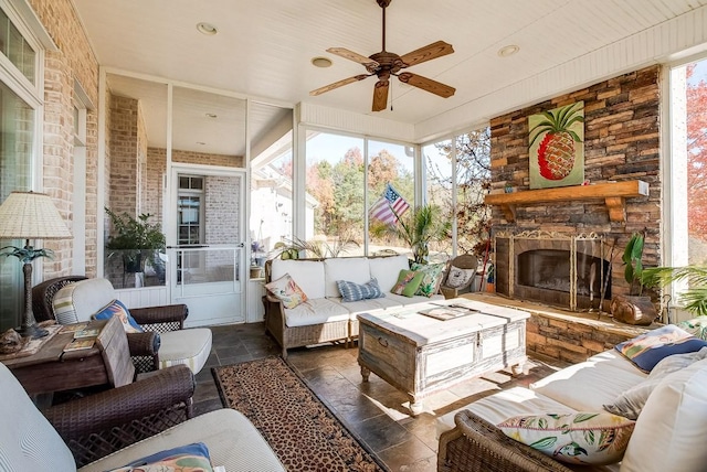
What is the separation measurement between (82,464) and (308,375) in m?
1.89

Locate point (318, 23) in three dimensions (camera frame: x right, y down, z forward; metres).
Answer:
(-0.32, -1.96, 3.11)

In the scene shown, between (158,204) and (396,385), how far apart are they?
3778mm

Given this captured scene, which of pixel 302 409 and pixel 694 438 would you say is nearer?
pixel 694 438

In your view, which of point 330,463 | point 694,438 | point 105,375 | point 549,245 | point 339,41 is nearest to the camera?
point 694,438

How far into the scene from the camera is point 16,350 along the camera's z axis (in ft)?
4.74

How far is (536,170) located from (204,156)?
4387 mm

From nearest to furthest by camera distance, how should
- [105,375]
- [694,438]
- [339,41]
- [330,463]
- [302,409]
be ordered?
[694,438] < [105,375] < [330,463] < [302,409] < [339,41]

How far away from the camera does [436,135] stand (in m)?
5.73

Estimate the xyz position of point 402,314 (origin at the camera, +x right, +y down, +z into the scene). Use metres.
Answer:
(0.44, 0.70, 3.01)

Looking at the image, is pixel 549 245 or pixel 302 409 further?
pixel 549 245

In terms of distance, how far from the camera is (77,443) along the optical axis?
1.32 meters

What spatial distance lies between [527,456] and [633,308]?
2.87 m

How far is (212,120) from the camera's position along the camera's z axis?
4910 mm

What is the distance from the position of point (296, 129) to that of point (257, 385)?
12.1 feet

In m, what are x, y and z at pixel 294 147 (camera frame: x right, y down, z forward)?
(-0.89, -1.34, 5.11)

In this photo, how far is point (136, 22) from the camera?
313 cm

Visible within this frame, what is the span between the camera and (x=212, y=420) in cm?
150

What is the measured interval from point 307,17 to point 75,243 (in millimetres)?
3146

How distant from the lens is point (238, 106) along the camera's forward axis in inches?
192

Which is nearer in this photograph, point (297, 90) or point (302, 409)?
point (302, 409)

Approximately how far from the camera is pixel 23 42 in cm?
219

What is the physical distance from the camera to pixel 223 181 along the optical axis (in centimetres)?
478
